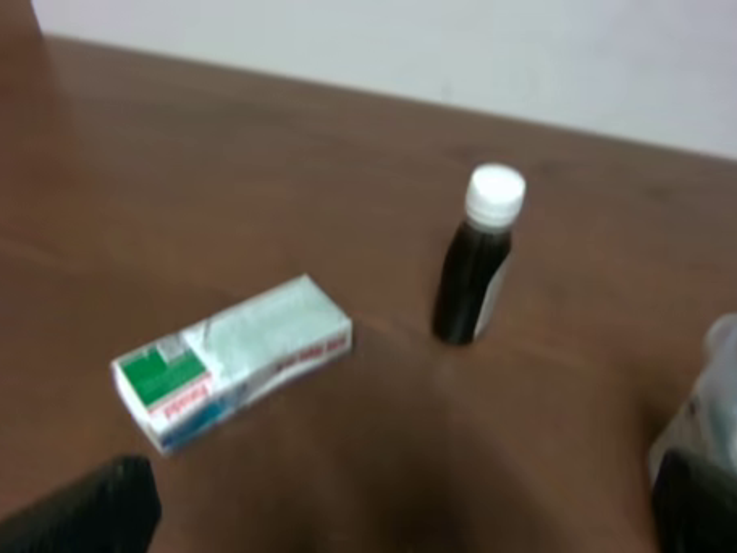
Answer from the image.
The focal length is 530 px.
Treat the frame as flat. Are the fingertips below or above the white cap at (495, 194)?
In the frame, the fingertips are below the white cap at (495, 194).

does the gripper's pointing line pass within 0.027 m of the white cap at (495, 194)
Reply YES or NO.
NO.

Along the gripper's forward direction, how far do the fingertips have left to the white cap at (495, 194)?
0.191 m along the approach axis.

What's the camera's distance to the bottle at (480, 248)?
Close to 0.286 m.

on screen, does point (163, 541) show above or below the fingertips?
Point (163, 541) appears below the fingertips in the picture.

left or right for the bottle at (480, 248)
From what I can see, right.

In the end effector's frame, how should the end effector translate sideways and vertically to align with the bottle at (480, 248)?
Go 0.048 m to the right and 0.032 m down.

